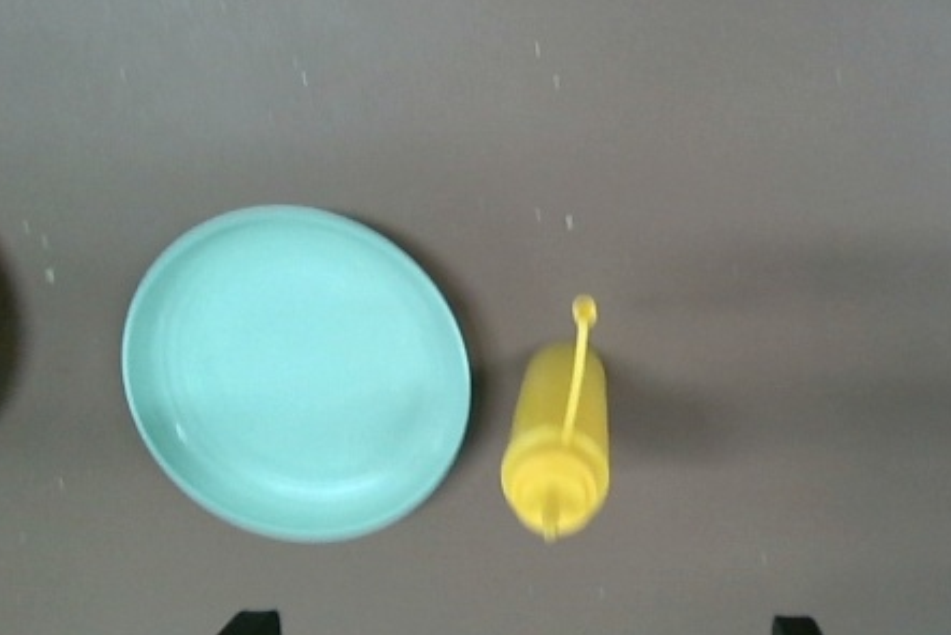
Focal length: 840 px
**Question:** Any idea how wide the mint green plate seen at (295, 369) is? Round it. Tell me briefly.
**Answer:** Looks like 20 cm.

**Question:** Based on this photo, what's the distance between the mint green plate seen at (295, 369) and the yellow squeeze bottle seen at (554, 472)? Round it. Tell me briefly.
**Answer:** 22 cm

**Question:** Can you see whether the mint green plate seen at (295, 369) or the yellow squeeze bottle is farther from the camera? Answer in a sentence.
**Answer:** I'd go with the mint green plate.

